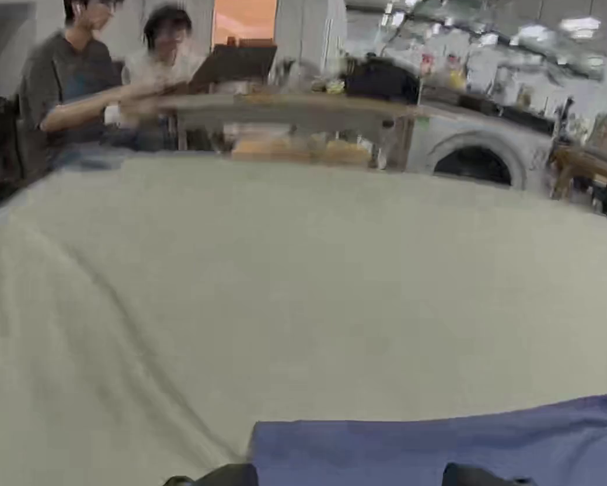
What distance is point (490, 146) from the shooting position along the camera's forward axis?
45.22 inches

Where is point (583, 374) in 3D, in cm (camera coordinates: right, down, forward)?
(27.5, 11.5, 22.7)

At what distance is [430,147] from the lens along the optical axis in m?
1.180

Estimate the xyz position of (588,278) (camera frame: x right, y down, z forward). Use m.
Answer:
(0.433, 0.029, 0.383)

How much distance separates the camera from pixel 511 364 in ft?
0.779

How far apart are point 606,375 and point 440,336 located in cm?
20.1

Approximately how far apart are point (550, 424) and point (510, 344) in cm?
9.2

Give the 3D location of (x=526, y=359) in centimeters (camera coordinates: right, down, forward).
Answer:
(20.3, 9.8, 24.2)

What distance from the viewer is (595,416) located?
0.583 feet

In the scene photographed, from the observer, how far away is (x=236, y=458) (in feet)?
0.545

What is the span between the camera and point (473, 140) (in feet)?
3.756

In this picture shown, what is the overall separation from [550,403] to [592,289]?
28.0cm

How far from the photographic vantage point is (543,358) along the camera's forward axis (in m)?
0.245

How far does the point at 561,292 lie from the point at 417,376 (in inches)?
10.92

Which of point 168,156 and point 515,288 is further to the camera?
point 168,156

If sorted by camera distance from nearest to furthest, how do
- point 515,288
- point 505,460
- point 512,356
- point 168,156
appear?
point 505,460 → point 512,356 → point 515,288 → point 168,156

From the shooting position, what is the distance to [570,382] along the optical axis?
8.64 inches

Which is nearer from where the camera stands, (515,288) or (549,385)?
(549,385)

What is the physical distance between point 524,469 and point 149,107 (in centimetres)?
134.7

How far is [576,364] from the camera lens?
23.8cm

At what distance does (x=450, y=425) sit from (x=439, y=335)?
0.090m

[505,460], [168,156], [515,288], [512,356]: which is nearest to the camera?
[505,460]
